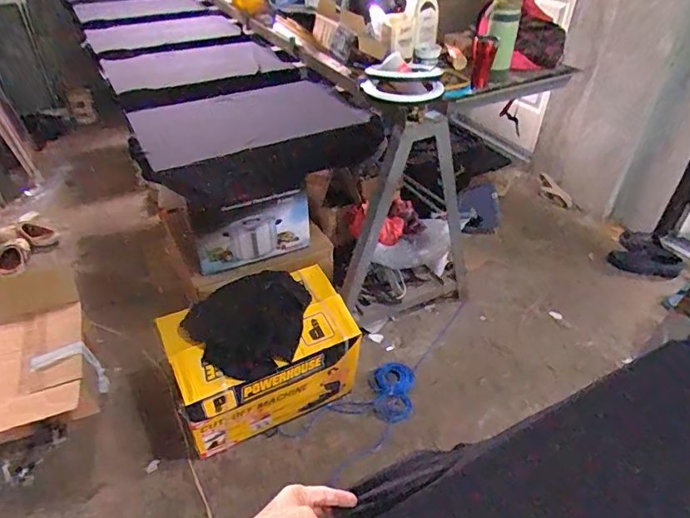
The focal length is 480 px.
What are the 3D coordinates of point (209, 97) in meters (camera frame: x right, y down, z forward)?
(-0.517, -0.617, 1.821)

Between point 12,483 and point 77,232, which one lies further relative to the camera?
point 77,232

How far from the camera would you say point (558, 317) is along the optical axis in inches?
85.48

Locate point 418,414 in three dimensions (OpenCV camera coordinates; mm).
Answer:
(268, 568, 1745)

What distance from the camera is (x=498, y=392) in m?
1.81

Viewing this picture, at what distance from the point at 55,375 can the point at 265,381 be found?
74.7 centimetres

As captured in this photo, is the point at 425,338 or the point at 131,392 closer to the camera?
the point at 131,392

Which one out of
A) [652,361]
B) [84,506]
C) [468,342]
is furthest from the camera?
[468,342]

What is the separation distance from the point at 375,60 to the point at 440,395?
1.35m

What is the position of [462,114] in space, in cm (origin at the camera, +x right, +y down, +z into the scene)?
(59.3, -72.9, 241.0)

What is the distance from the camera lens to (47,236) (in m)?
2.38

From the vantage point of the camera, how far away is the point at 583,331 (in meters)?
2.10

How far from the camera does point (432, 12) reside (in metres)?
2.03

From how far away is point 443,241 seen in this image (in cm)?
208.6

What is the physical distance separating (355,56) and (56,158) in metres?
1.68

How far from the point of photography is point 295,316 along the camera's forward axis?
1.50m

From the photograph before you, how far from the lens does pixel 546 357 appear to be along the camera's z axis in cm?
193.4

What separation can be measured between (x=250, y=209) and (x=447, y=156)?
30.88 inches

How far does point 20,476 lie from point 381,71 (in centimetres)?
176.7

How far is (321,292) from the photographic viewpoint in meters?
1.57

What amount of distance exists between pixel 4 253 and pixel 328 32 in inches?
74.89

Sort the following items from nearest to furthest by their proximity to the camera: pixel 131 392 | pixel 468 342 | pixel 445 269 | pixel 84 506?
pixel 84 506
pixel 131 392
pixel 468 342
pixel 445 269

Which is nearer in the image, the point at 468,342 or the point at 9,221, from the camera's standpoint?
the point at 468,342
